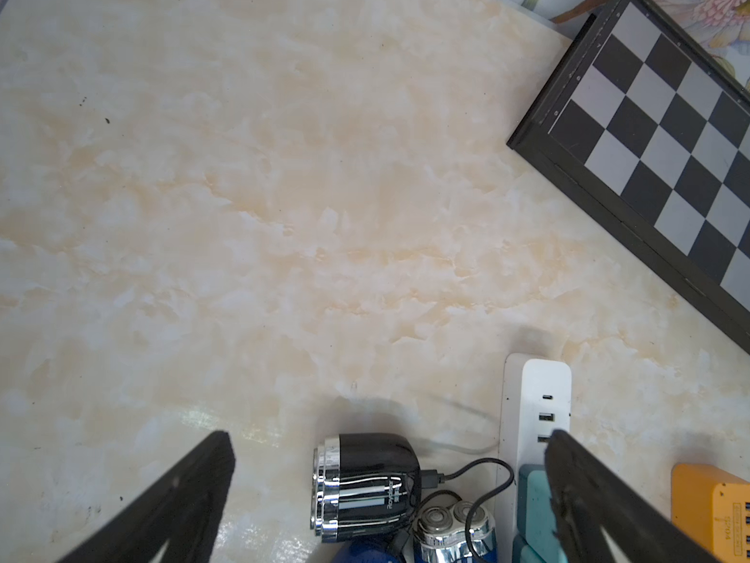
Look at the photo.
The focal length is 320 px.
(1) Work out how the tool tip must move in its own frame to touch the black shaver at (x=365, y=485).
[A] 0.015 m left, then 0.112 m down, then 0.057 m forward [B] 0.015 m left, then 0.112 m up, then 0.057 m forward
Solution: A
